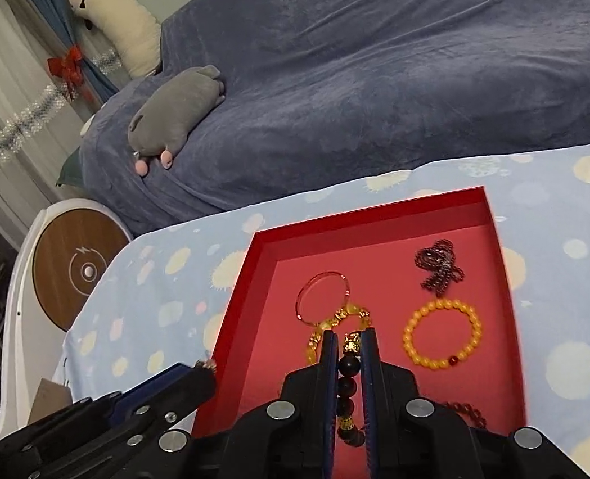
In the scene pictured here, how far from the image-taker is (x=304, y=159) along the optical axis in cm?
88.5

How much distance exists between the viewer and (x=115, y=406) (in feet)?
0.485

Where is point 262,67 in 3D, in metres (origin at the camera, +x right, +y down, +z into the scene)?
(-0.141, -0.651, 1.213)

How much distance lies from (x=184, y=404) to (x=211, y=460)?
0.296 feet

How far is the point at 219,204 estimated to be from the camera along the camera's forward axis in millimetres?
1051

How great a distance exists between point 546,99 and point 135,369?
91.9cm

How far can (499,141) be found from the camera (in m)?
0.682

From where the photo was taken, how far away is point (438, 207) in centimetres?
29.9

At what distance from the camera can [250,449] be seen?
2.47 inches

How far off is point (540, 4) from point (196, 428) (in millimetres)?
1215

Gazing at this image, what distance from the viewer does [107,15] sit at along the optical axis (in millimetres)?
1355

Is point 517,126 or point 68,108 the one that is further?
point 68,108

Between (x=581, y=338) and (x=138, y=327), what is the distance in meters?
0.526

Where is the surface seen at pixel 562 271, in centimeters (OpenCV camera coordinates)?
(22.0, 2.5, 22.6)

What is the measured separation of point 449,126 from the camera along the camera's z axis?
70.7 centimetres

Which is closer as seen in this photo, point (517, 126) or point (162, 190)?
point (517, 126)

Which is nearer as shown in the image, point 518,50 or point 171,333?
point 171,333
